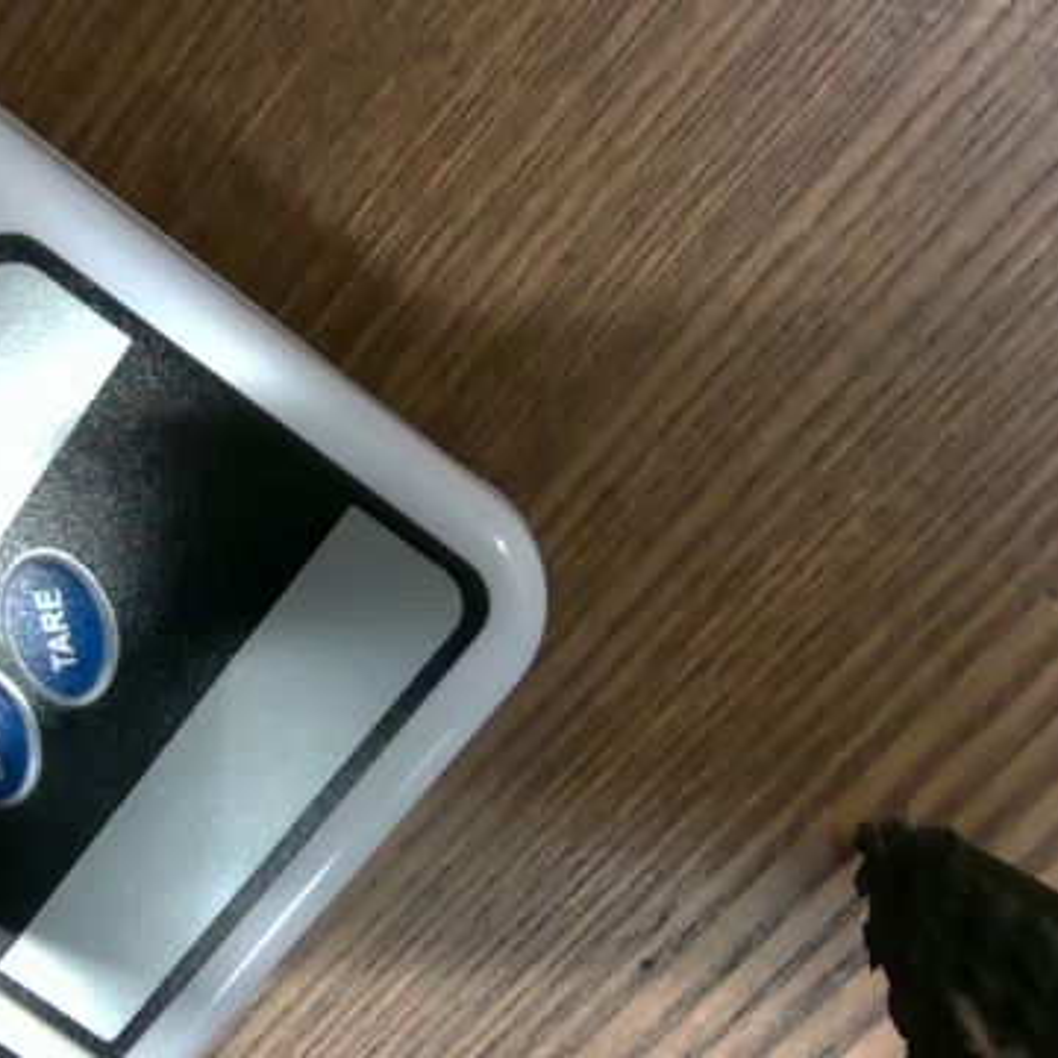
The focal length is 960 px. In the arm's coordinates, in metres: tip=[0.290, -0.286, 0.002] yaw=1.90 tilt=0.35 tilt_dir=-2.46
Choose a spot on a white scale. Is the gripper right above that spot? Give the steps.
White scale: at (392, 630)
Going straight down, the gripper lands at: (456, 811)
Error right in the picture ≈ -0.004 m
Error up in the picture ≈ 0.026 m
Picture right, in the arm's axes = (cos(yaw), sin(yaw)) = (cos(1.90), sin(1.90)) = (-0.323, 0.946)
Picture up, in the arm's axes = (-sin(yaw), cos(yaw)) = (-0.946, -0.323)
Move = error right × picture right + error up × picture up = -0.004 × (-0.323, 0.946) + 0.026 × (-0.946, -0.323) = (-0.023, -0.012) m
Target = tip + move = (0.290, -0.286) + (-0.023, -0.012) = (0.267, -0.298) m
Distance to move = √((-0.023)² + (-0.012)²) = 0.026 m
Lined up (within 0.02 m)? 0.026 ≥ 0.02, so no
